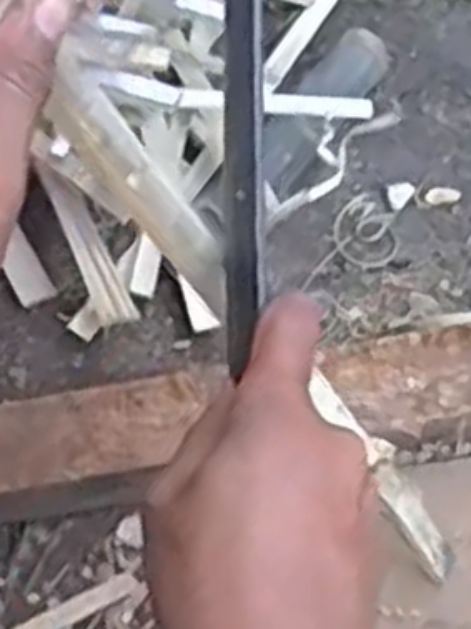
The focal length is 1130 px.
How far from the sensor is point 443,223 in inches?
34.76

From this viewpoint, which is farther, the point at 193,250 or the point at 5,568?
the point at 5,568

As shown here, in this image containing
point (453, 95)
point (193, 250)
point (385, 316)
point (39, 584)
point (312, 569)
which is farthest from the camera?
point (453, 95)

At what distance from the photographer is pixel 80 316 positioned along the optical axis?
81.5 centimetres

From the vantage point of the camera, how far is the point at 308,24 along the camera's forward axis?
1005 mm

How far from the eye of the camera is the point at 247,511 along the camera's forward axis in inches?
13.66

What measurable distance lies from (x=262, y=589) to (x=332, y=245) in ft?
1.82

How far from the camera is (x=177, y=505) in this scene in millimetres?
363

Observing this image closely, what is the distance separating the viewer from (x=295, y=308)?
0.39 meters

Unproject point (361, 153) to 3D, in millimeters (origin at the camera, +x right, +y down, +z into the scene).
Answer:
(104, -133, 935)

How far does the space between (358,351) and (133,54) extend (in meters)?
0.26

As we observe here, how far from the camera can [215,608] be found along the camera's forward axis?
1.102 ft

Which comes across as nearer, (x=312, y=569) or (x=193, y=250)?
(x=312, y=569)

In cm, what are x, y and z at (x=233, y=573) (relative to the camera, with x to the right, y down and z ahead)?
(-0.1, 7.8, 34.0)

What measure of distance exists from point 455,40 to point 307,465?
2.404ft

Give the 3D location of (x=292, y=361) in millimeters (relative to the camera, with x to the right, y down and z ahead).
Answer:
(19, 16, 380)

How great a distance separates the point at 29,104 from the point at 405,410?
47.0 cm

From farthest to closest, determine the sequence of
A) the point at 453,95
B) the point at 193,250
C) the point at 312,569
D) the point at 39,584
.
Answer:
the point at 453,95, the point at 39,584, the point at 193,250, the point at 312,569

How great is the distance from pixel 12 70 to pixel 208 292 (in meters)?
0.14

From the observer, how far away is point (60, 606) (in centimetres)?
72.7

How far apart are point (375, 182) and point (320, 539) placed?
23.27 inches

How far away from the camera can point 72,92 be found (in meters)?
0.35
